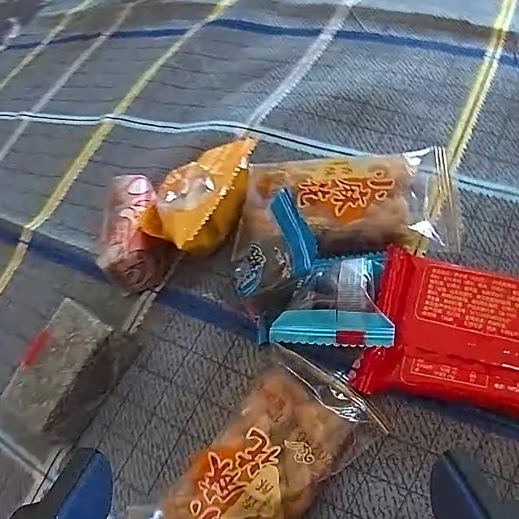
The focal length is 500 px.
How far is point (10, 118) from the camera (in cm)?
36.2
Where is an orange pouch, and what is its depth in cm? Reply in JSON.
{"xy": [202, 202], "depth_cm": 20.0}
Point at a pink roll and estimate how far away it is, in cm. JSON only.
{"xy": [130, 230], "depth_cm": 21.5}
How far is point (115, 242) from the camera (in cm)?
21.4
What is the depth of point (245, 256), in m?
0.212
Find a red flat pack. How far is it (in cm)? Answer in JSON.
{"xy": [508, 339], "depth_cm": 16.6}
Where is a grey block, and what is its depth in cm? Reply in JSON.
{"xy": [61, 367], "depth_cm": 20.0}
